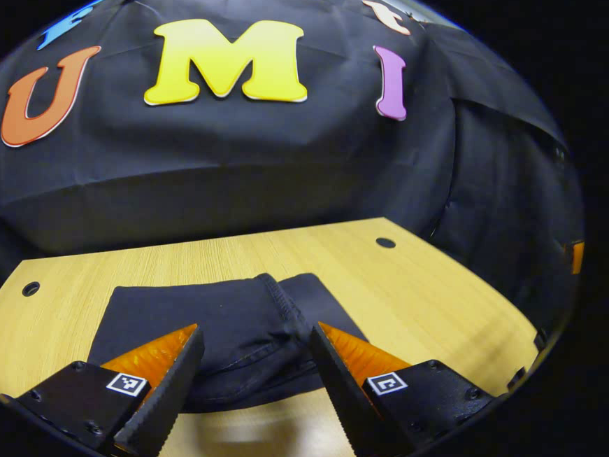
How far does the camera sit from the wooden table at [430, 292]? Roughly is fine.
436 mm
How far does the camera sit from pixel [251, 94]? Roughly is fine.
382 mm
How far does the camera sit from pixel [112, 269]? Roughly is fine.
289 mm
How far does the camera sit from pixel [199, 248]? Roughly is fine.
428 mm
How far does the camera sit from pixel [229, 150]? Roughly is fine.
420 mm
